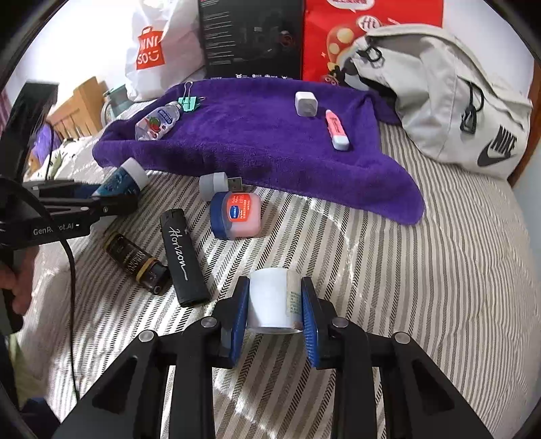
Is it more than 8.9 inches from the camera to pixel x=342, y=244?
No.

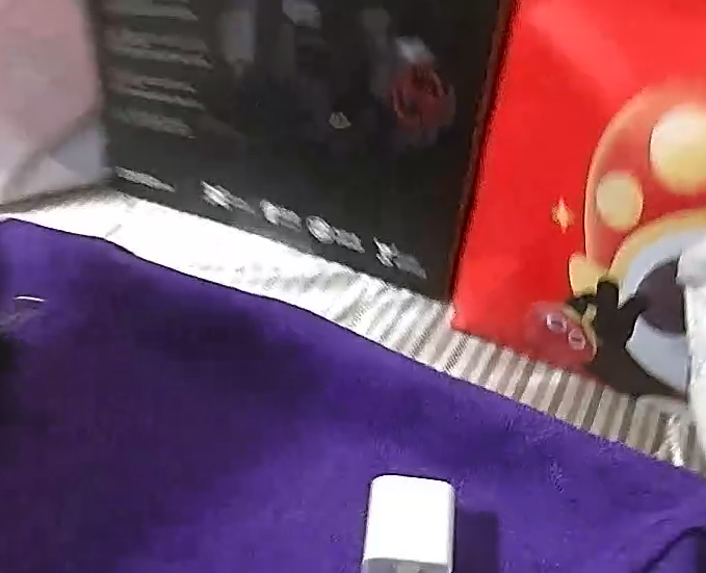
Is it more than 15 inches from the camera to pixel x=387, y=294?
No.

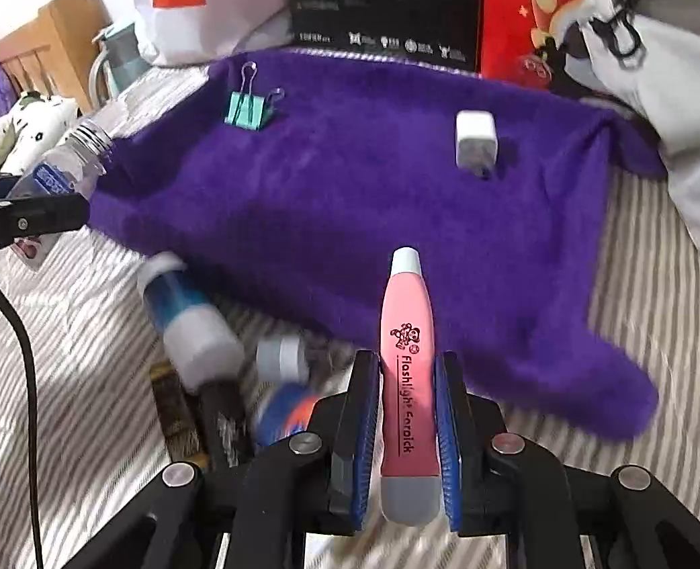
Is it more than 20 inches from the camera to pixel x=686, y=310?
No.

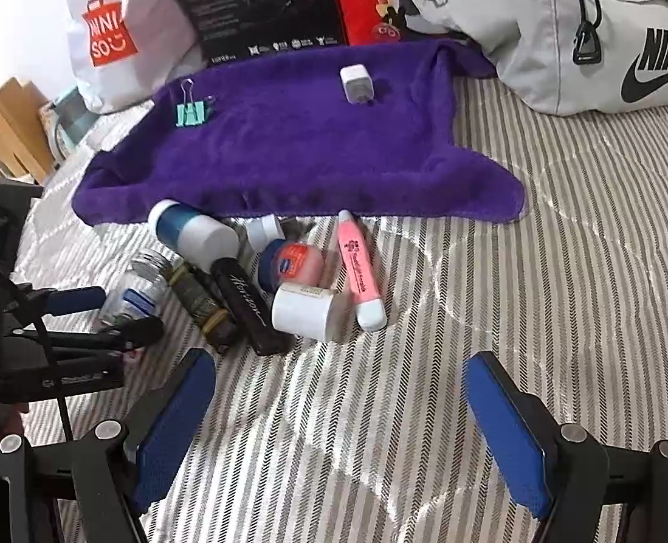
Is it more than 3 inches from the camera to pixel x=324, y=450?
Yes.

